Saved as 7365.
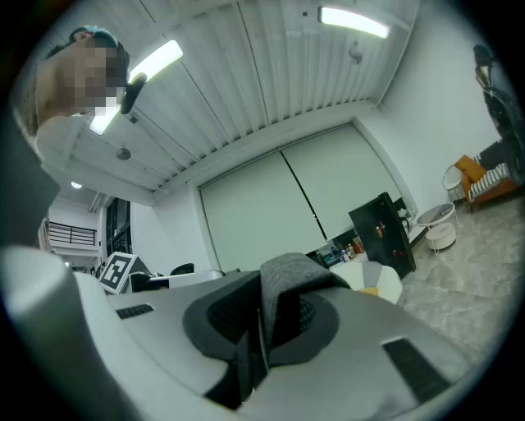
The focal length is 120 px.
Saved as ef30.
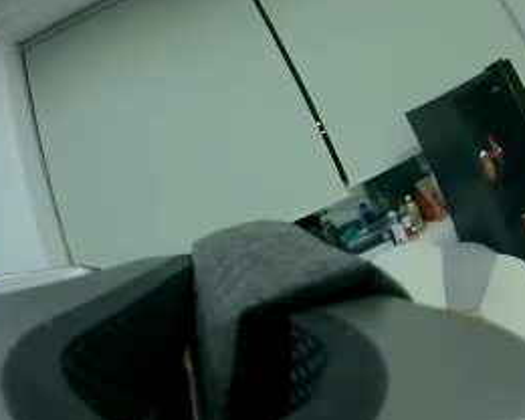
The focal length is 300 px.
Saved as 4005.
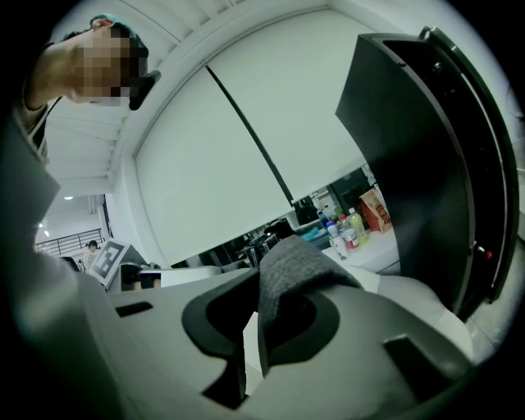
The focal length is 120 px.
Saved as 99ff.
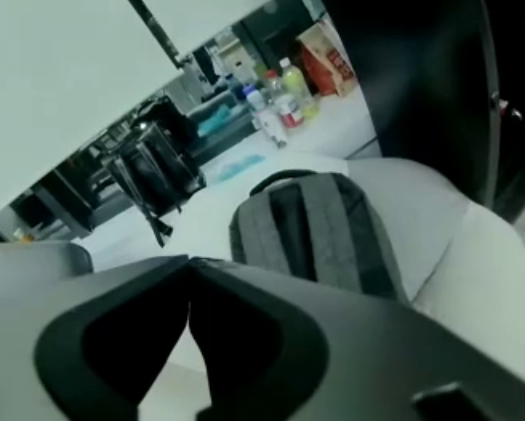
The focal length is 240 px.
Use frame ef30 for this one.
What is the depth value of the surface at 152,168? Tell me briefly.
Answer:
Around 1.71 m.
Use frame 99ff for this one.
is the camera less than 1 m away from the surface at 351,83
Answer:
yes
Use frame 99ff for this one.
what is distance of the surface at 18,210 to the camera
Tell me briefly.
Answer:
About 1.26 m.
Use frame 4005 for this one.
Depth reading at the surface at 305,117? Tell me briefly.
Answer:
The surface at 305,117 sits about 0.64 m away.
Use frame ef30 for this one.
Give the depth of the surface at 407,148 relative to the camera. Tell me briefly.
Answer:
Its depth is about 1.75 m.
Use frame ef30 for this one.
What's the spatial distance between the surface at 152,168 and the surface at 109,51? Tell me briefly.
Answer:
roughly 0.84 m
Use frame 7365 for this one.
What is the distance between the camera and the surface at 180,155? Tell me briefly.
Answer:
Roughly 1.79 m from the viewpoint.
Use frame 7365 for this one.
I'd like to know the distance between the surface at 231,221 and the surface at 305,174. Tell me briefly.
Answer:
Best guess: 1.45 m.
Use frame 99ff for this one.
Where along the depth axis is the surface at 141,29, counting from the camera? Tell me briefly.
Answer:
Roughly 0.51 m from the viewpoint.
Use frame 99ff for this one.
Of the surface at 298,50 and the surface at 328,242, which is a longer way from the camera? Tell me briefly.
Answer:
The surface at 298,50 lies farther out.
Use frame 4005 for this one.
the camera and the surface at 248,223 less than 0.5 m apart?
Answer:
no
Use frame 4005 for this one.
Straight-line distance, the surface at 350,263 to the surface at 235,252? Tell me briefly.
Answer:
The distance is about 1.05 m.
